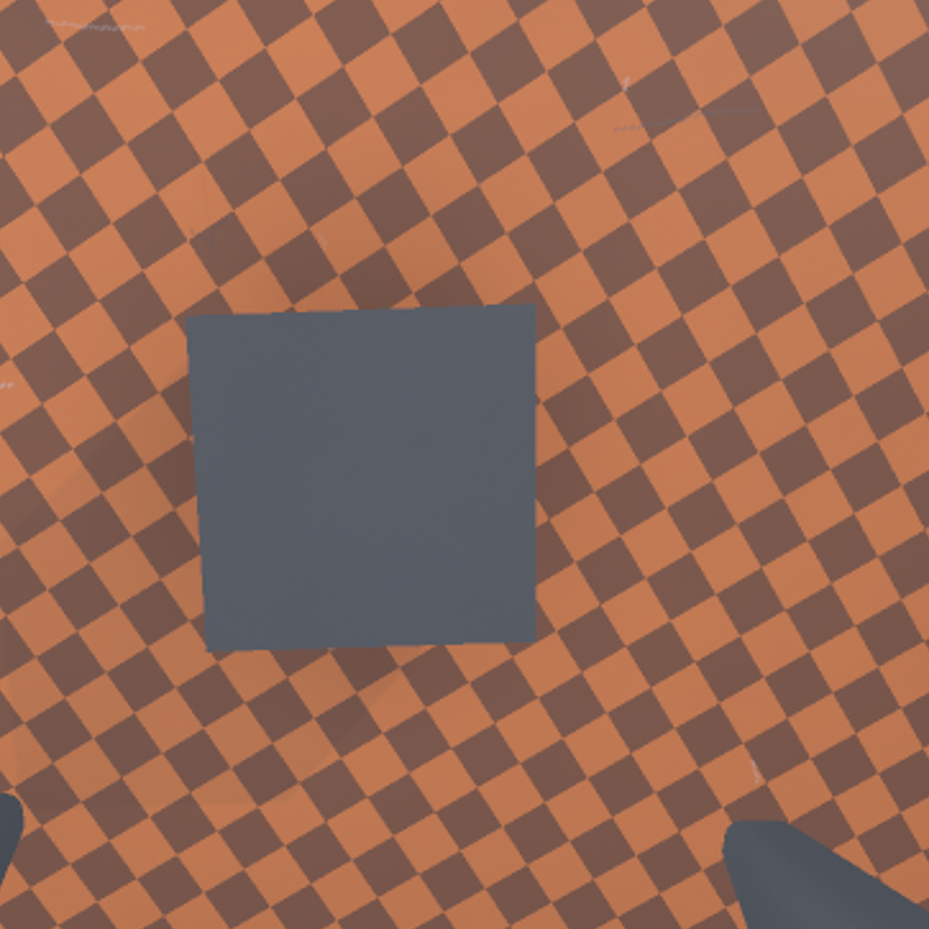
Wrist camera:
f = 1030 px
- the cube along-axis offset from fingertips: 0.075 meters
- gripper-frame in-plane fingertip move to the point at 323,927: left 0.012 meters, down 0.107 meters
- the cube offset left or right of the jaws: left 0.002 meters
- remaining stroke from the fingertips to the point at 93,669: 0.116 meters
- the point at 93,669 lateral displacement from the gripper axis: left 0.061 meters
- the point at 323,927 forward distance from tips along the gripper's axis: 0.107 meters
